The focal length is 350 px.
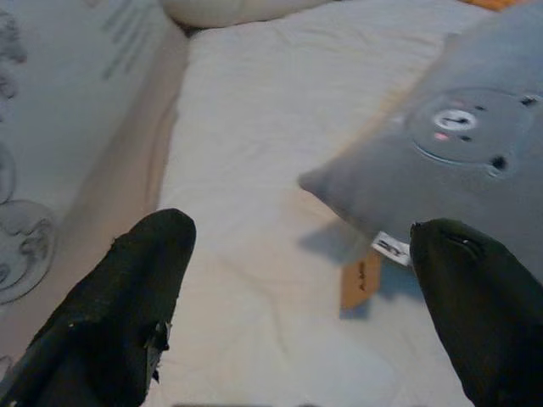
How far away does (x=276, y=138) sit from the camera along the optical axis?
0.52 meters

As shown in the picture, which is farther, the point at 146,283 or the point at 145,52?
the point at 145,52

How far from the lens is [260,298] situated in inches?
13.06

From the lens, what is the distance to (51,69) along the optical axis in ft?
1.22

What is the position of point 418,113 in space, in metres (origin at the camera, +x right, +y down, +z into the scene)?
(0.112, -0.073, 0.269)

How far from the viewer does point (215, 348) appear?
305mm

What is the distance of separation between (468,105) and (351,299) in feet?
0.60

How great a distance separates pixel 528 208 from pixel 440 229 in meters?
0.19

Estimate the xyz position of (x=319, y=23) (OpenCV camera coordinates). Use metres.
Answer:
(0.109, -0.452, 0.847)

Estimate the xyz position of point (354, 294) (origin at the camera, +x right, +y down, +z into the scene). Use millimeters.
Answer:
(70, 77, 307)

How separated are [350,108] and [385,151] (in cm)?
30.8

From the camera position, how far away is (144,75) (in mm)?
589

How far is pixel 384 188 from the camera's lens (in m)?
0.26

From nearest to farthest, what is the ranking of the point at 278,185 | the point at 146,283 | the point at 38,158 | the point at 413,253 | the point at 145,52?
1. the point at 146,283
2. the point at 413,253
3. the point at 38,158
4. the point at 278,185
5. the point at 145,52

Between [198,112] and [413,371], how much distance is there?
0.52m

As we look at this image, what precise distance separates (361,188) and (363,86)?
38.7 cm

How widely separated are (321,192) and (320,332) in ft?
0.39

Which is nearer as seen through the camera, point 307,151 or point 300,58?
point 307,151

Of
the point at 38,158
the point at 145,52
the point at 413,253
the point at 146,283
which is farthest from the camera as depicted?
the point at 145,52

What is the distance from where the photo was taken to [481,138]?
0.800 ft

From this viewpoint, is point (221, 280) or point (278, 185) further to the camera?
point (278, 185)

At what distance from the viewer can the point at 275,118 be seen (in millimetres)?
563

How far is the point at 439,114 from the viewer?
260 millimetres
